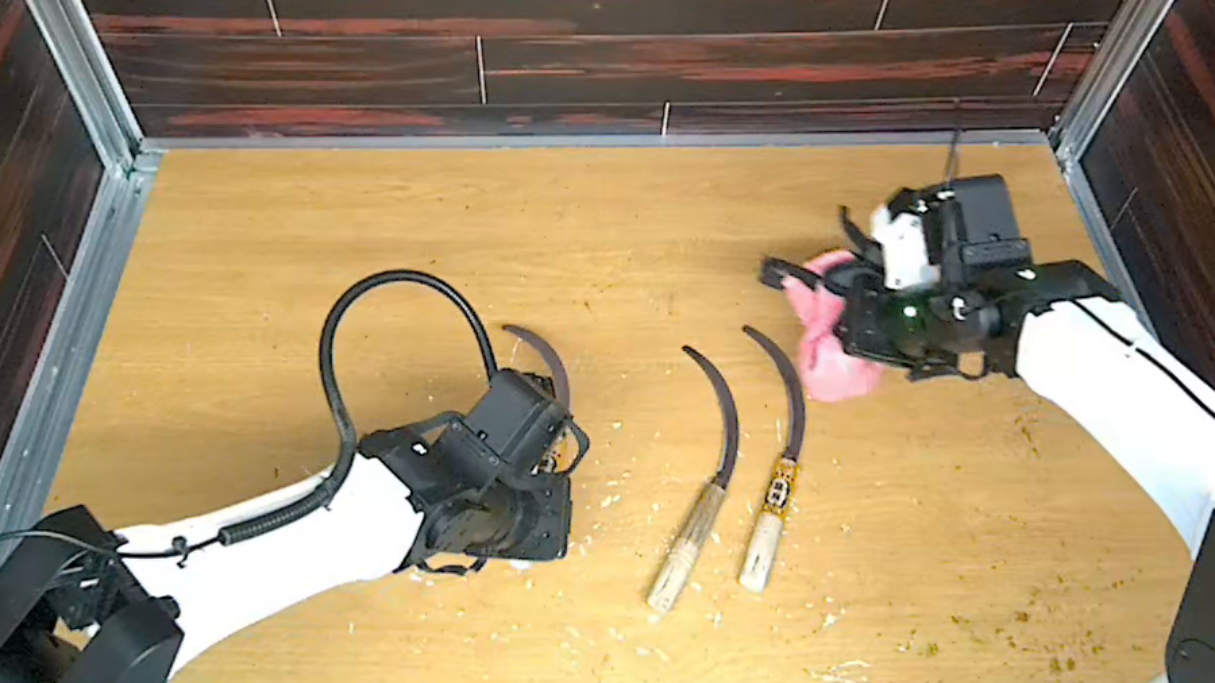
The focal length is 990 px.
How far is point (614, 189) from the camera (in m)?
1.187
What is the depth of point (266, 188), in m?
1.199
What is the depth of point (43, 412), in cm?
103.9
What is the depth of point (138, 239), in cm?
113.8
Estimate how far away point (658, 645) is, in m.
0.850
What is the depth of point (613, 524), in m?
0.918
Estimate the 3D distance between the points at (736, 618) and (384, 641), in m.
0.308
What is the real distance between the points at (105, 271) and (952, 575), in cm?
93.8
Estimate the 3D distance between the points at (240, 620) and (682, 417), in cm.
56.0
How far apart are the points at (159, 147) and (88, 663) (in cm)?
92.0
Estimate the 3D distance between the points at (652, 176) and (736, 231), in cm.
13.0
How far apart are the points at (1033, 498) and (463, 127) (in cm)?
75.3
